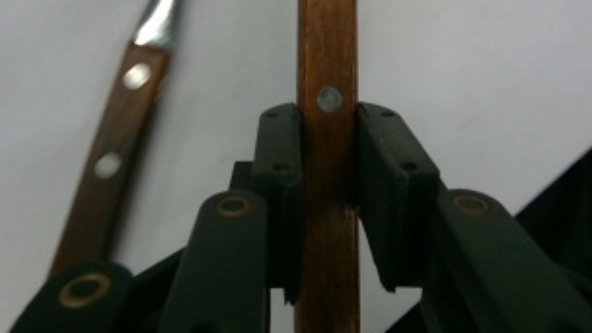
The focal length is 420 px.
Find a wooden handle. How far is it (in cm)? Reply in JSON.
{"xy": [84, 246], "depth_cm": 12.0}
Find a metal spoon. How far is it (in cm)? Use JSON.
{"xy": [133, 92], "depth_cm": 12.4}
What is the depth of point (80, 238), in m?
0.120
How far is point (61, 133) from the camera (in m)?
0.126
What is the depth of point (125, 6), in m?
0.131
